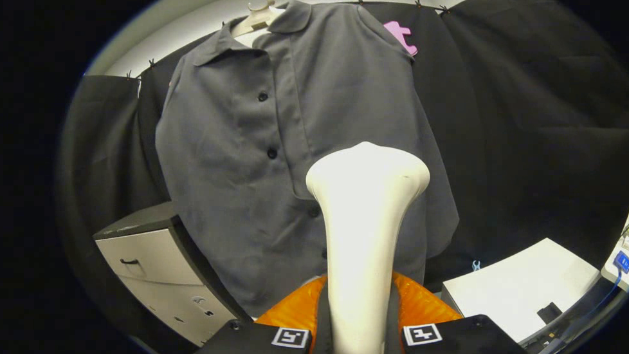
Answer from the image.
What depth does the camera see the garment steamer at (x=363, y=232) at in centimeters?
11.1 cm
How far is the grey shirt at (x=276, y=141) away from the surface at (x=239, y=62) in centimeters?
18.1 cm
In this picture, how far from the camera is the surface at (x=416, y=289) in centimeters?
9.5 cm
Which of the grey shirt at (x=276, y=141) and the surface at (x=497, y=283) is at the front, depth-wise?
The grey shirt at (x=276, y=141)
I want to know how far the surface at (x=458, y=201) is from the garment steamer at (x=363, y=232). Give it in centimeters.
100.0 cm
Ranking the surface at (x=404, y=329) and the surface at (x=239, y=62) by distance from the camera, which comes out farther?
The surface at (x=239, y=62)
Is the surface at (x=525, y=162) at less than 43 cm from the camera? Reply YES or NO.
NO
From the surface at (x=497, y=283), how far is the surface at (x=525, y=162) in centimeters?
63.0 cm
